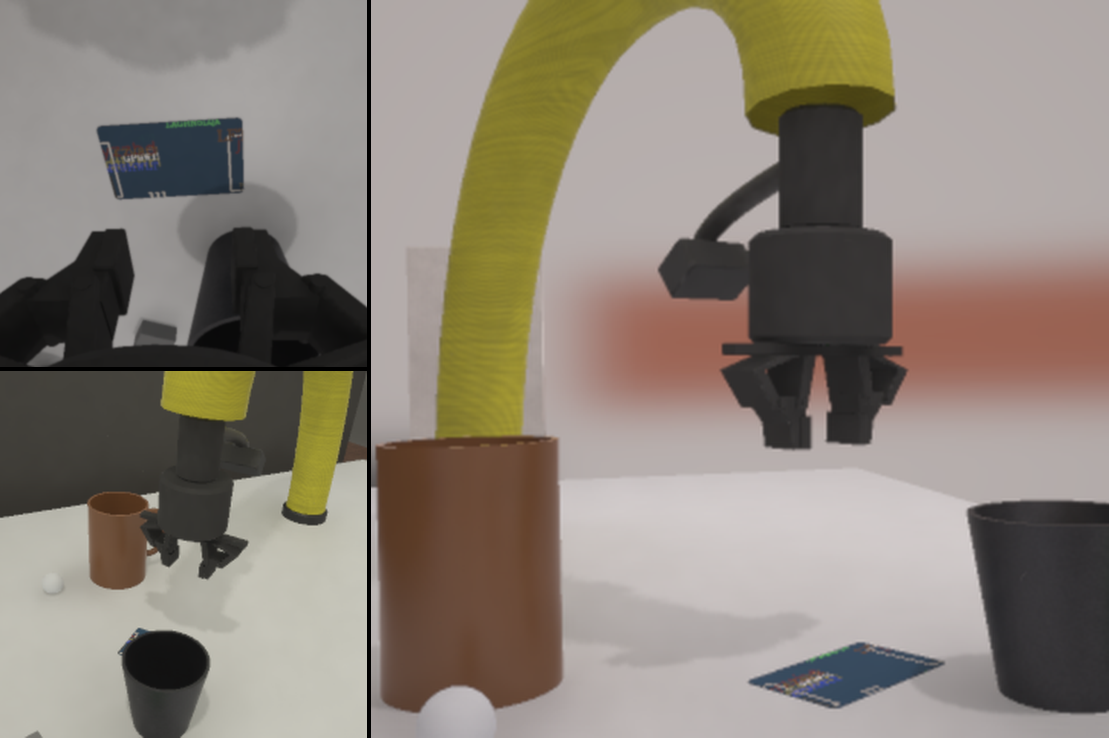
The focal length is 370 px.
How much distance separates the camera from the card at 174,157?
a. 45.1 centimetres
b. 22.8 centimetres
b
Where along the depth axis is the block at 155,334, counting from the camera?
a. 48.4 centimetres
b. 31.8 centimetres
b
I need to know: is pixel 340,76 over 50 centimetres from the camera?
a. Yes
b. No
b
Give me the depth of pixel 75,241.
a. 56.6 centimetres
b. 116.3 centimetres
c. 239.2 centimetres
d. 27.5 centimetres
d
